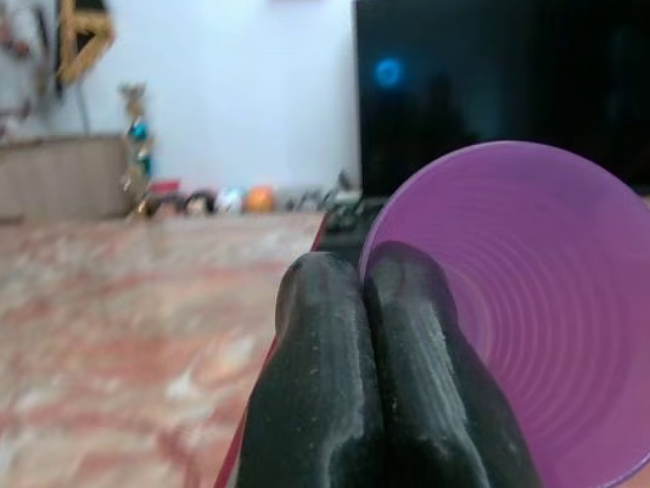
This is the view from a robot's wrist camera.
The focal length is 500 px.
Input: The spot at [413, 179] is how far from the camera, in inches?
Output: 4.4 inches
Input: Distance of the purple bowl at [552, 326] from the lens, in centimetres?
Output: 13.6 centimetres
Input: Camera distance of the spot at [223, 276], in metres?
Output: 0.702 metres
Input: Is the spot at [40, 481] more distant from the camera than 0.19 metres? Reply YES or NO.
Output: YES
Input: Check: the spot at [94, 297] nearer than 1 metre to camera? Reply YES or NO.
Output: YES
